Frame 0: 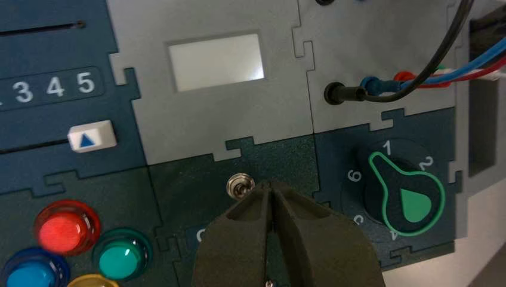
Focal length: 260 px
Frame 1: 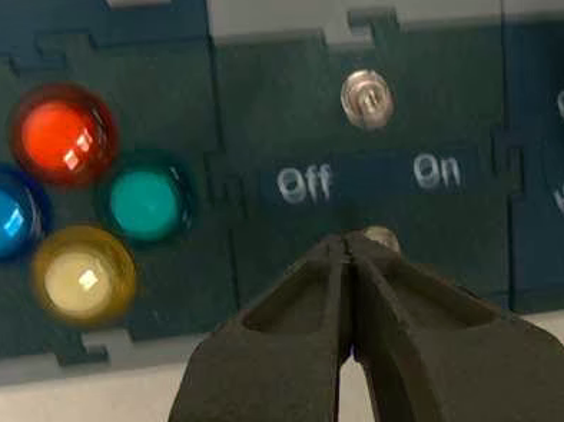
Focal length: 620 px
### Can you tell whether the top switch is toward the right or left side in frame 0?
Left.

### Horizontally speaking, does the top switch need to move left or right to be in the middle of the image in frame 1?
Left.

